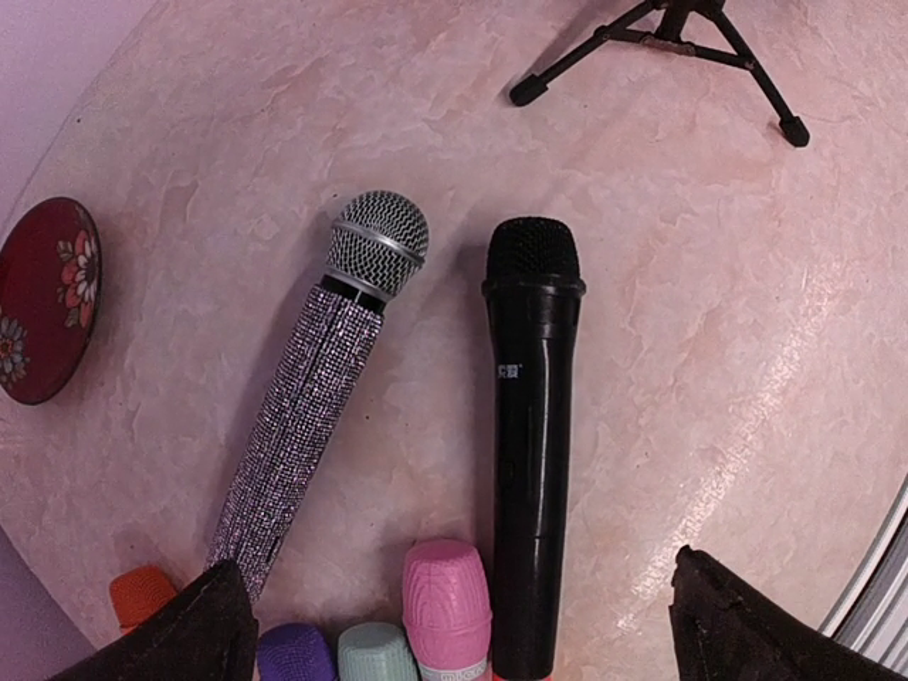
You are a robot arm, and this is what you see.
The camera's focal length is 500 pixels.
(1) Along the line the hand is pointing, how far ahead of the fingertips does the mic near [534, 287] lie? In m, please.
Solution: Approx. 0.143 m
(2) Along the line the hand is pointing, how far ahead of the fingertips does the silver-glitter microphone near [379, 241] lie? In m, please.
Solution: Approx. 0.161 m
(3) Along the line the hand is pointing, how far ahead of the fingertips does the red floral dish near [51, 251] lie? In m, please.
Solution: Approx. 0.239 m
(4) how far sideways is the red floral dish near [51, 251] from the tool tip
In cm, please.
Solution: Left 31.6 cm
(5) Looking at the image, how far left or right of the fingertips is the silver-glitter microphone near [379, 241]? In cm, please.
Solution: Left 3.5 cm
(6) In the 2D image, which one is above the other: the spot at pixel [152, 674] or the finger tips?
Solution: The finger tips
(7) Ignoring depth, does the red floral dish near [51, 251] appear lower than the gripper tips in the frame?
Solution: No
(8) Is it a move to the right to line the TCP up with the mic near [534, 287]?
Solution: Yes
